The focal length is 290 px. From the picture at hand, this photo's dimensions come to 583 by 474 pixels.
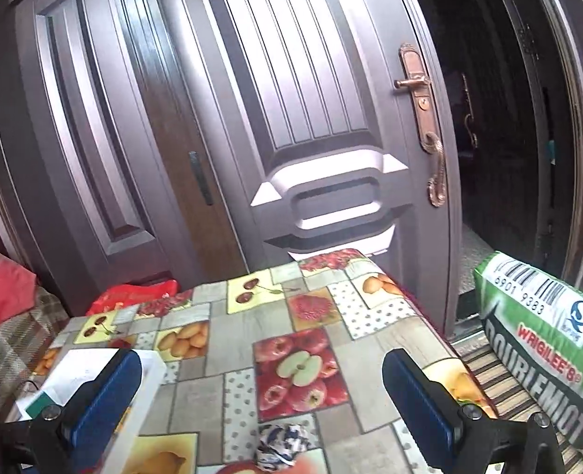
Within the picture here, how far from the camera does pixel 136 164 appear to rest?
77.4 centimetres

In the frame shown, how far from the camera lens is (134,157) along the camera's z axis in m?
0.764

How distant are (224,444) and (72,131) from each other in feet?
3.214

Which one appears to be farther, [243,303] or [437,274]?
[437,274]

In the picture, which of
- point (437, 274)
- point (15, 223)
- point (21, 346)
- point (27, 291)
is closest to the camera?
point (21, 346)

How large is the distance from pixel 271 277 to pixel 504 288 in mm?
511

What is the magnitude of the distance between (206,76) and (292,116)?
0.278 metres

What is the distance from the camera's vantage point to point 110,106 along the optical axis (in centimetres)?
69.9

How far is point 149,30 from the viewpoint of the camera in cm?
54.4

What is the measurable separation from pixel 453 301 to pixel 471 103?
136.9 cm

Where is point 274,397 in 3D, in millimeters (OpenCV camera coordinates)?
(-20, 216, 348)

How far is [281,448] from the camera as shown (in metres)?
0.240

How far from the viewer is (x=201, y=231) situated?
743 mm

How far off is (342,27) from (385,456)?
991 mm

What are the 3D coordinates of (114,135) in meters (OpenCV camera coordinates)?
(-0.534, -0.331, 0.735)

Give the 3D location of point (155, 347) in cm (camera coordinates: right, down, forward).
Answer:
(-26.5, 21.4, 49.2)

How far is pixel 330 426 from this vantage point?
293mm

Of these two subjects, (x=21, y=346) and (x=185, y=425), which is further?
(x=21, y=346)

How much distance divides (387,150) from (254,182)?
1.413 ft

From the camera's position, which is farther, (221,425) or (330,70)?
(330,70)

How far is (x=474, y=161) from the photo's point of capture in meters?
1.760

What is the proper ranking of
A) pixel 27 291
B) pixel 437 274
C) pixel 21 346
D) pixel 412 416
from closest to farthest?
pixel 412 416
pixel 21 346
pixel 27 291
pixel 437 274

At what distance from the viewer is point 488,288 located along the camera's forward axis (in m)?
0.499
